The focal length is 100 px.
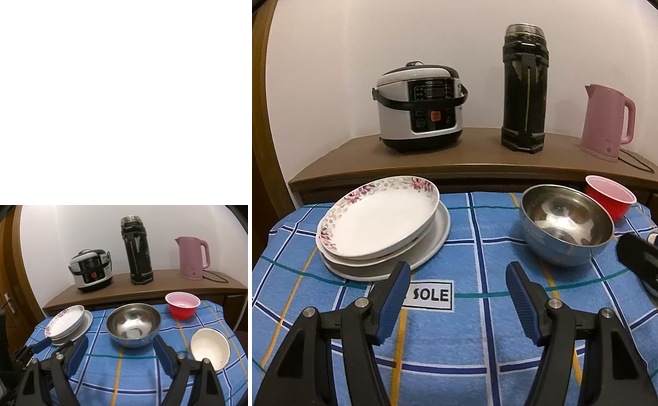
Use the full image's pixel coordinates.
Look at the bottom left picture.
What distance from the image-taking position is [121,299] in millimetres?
389

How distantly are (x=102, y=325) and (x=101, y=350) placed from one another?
0.334ft

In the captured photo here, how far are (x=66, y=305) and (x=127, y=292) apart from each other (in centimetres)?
30.2

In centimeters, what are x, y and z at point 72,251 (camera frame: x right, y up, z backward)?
(-41.7, 46.0, -65.3)

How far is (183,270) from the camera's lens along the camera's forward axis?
43.5 cm

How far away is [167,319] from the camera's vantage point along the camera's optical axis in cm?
27.7

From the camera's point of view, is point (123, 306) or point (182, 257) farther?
point (182, 257)

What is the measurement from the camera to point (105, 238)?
60.2 cm

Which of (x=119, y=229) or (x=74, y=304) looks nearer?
(x=74, y=304)

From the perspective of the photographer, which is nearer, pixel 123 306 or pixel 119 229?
pixel 123 306

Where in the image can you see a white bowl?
[210,350]

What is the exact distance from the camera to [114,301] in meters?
0.405

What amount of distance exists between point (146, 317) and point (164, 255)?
60.6cm

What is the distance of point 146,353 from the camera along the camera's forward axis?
0.197 meters

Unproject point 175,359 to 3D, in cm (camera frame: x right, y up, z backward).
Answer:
(4.5, -4.6, -6.8)

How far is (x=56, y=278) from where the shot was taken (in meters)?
0.610

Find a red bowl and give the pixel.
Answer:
[182,304]

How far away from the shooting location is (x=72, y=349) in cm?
7.8

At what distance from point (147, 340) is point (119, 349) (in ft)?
0.245
